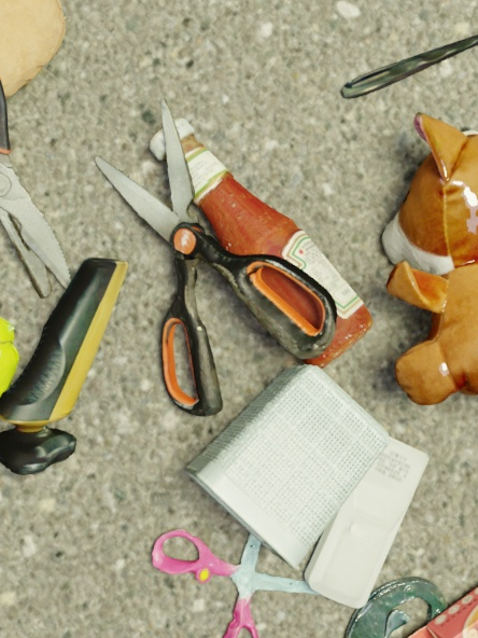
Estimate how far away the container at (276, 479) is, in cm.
68.9
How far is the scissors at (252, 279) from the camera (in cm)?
69.5
